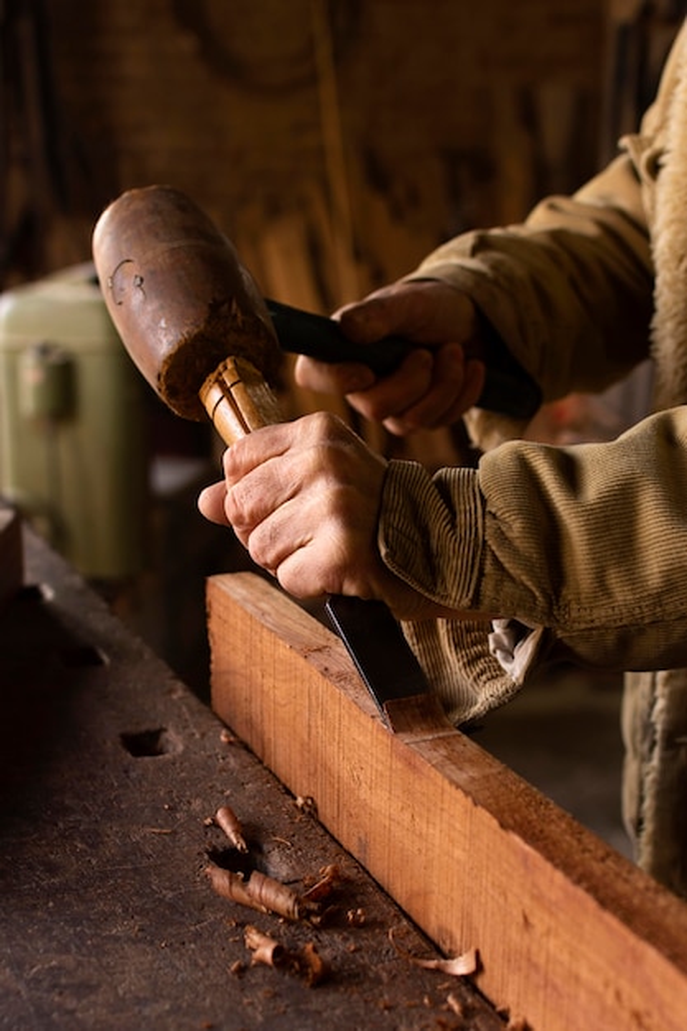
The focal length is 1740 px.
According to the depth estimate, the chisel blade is 115.0 cm from the camera.
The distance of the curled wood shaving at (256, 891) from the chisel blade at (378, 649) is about 17.8 cm.
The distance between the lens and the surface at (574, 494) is 106.0 cm.
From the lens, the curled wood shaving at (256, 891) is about 108.4 cm away.
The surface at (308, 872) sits 112.0 cm from the camera.
